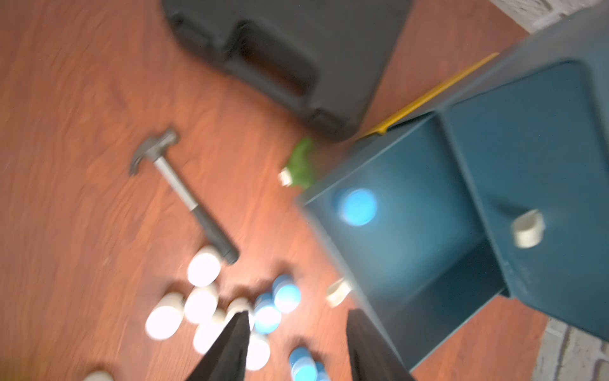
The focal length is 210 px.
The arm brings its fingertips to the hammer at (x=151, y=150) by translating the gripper 16.9 centimetres to the left, 2.3 centimetres up and 17.7 centimetres forward.
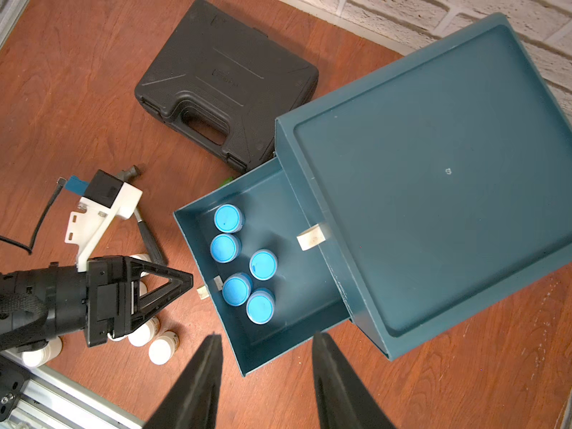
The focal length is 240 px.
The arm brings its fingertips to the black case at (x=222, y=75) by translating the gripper 7.8 centimetres to the left, 9.8 centimetres up and 34.4 centimetres forward.
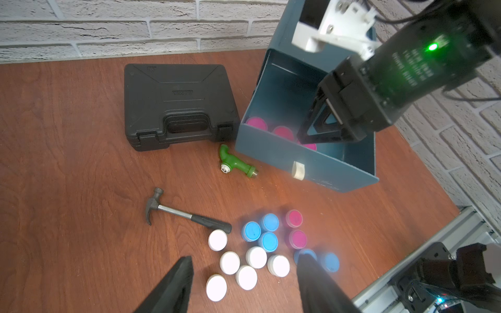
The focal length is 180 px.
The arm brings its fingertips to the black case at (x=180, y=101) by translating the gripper 14.5 centimetres to the left, 2.4 centimetres up and 33.4 centimetres forward.
